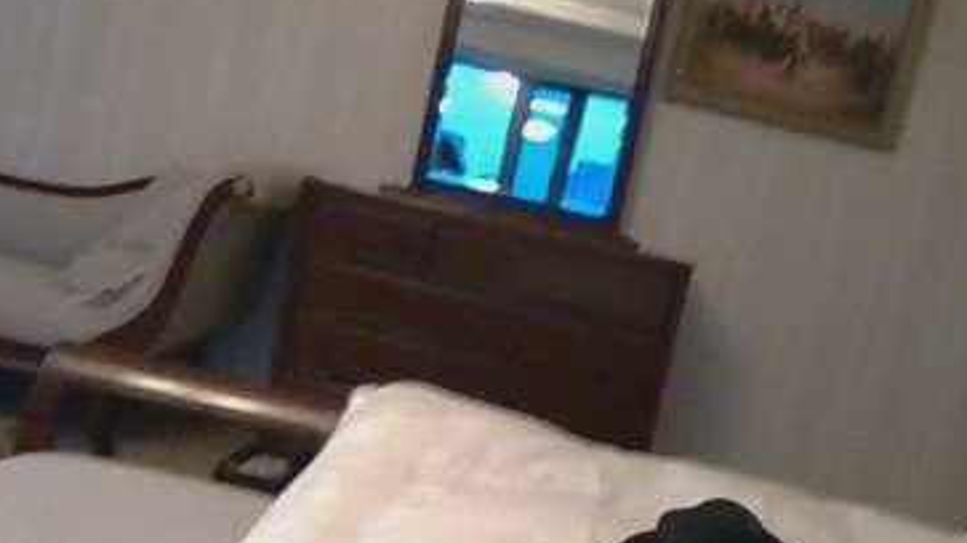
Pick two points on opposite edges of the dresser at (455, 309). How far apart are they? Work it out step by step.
Real size ≈ 108.3 cm
Endpoints: (291, 283), (670, 345)
Apparent size = √((670 - 291)² + (345 - 283)²) = 384 px
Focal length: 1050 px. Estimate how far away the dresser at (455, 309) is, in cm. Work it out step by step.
Depth = focal length · real size / apparent size = 1050 · 108.3 / 384 = 296.1 cm
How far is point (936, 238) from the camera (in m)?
3.469
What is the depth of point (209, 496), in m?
1.473
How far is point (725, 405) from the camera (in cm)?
350.9
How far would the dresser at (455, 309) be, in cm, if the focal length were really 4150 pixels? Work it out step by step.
Depth = focal length · real size / apparent size = 4150 · 108.3 / 384 = 1170.4 cm
